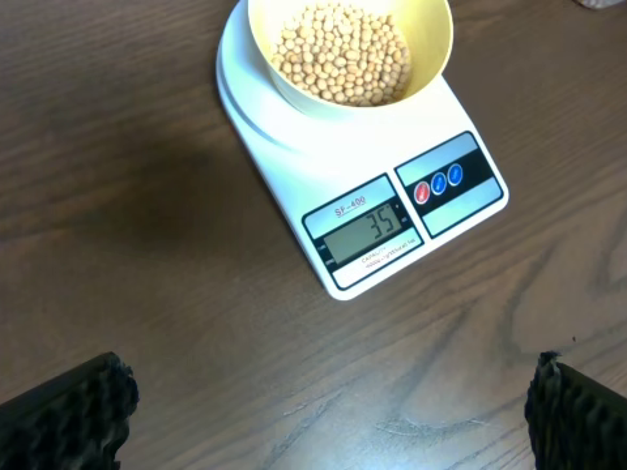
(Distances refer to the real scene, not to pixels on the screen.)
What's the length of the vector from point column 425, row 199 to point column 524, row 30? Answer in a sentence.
Point column 524, row 30 lies at a distance from point column 425, row 199 of about 19.3 cm.
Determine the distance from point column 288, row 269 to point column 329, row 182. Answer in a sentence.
The actual distance between point column 288, row 269 and point column 329, row 182 is close to 6.5 cm.
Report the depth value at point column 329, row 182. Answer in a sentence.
From the lens, point column 329, row 182 is about 28.0 cm away.
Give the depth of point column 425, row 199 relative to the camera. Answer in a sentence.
The z-distance from the camera to point column 425, row 199 is 28.8 cm.
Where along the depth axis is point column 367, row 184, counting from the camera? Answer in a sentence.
Looking through the camera, point column 367, row 184 is about 28.3 cm away.
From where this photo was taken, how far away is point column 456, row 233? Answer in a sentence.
Point column 456, row 233 appears at a camera distance of 29.1 cm.
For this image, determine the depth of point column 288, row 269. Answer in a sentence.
The distance from the camera to point column 288, row 269 is 28.8 cm.
